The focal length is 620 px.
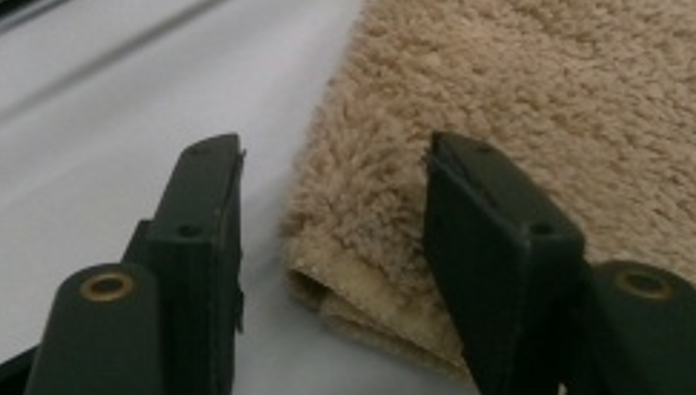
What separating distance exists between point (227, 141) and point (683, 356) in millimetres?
63

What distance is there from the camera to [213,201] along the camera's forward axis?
7.7 cm

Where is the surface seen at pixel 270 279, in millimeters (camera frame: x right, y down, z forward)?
(-15, 15, 119)

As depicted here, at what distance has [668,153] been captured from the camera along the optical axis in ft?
0.35

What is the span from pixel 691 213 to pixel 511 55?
3.8cm

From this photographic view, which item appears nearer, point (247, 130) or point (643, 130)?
point (643, 130)

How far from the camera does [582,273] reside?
0.07 m

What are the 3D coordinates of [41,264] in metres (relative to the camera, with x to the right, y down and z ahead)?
(-0.057, 0.013, 0.111)

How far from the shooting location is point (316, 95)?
0.444ft

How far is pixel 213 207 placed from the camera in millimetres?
76

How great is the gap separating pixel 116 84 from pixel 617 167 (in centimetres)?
9.7

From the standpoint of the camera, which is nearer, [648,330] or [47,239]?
[648,330]

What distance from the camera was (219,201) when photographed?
77mm

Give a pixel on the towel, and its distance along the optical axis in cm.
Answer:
(634,75), 11.5 cm

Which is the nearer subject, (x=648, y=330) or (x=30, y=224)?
(x=648, y=330)

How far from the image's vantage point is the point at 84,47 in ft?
0.42

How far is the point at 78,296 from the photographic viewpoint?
0.06m
